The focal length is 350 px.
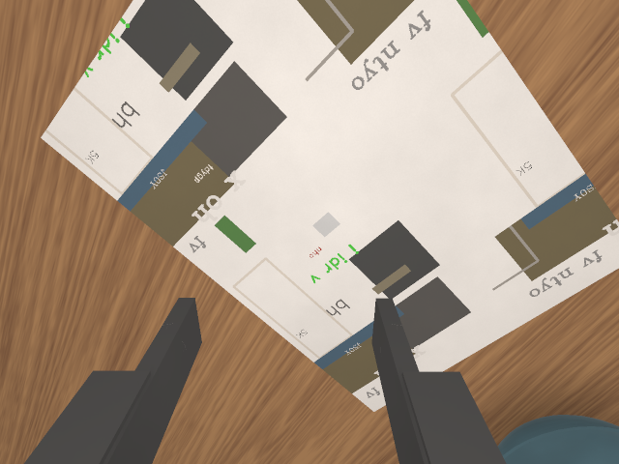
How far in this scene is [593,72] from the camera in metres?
0.175

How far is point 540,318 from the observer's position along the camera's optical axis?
0.777 feet

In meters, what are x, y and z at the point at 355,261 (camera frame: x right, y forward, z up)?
(0.030, 0.225, -0.019)

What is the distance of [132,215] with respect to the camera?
220 millimetres

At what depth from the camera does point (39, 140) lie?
203mm

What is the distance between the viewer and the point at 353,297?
237 mm

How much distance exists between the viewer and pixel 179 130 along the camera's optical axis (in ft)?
0.644

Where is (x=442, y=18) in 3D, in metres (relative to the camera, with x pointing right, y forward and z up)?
(0.064, 0.168, 0.102)

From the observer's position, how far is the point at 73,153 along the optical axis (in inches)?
8.06

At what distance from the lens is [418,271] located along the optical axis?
22.6cm

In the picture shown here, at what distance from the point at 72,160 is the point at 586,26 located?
0.920 ft

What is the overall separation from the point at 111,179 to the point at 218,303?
104mm

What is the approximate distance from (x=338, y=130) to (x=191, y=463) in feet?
1.052

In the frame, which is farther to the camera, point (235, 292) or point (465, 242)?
point (235, 292)

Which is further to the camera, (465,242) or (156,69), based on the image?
(465,242)

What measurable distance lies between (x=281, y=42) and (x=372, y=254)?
131mm

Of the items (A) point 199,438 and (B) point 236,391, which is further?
(A) point 199,438
